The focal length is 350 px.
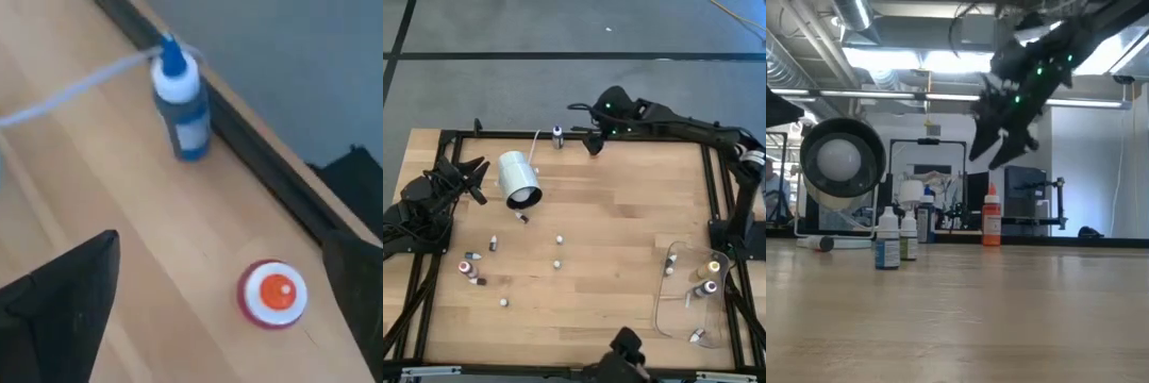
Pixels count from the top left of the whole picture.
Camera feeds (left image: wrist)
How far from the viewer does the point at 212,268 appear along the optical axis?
0.260 metres

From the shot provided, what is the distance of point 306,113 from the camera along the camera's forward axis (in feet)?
3.469

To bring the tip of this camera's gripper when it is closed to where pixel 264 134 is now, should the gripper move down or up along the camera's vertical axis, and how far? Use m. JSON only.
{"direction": "up", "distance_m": 0.065}

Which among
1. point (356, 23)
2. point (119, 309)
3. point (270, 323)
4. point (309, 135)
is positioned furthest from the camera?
point (356, 23)

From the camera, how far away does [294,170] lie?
26.8 centimetres

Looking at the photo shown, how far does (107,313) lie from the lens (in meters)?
0.096

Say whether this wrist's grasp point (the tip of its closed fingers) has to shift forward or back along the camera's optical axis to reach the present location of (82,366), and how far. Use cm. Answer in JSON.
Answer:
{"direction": "back", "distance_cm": 2.9}

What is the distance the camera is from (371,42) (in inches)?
43.92

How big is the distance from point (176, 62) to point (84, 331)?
0.159 metres

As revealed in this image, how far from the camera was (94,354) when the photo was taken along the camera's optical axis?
0.089m

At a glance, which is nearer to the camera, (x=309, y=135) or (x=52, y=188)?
(x=52, y=188)

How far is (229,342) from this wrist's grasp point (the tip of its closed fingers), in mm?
161

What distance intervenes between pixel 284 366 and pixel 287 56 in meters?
1.084

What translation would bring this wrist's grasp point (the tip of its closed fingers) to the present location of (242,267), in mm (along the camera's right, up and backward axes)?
(28, -39, -149)

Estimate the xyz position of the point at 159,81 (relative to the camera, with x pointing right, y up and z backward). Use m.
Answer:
(-0.019, 0.066, -0.207)

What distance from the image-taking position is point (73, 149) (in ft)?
0.994

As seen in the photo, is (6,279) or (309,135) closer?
(6,279)

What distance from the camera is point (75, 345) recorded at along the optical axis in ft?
0.246

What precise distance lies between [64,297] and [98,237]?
2.9 centimetres

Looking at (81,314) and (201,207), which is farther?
(201,207)

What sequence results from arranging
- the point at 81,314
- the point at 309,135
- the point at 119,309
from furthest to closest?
1. the point at 309,135
2. the point at 119,309
3. the point at 81,314

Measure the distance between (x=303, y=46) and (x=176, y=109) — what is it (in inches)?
42.49

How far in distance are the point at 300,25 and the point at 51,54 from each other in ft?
3.475

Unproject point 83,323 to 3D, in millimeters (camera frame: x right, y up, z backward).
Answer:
(-25, -30, -79)

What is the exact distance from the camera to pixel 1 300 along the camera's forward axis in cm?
6.2

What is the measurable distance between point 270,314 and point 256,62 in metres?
1.048

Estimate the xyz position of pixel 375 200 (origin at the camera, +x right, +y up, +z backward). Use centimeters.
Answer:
(15.2, -0.7, -28.6)
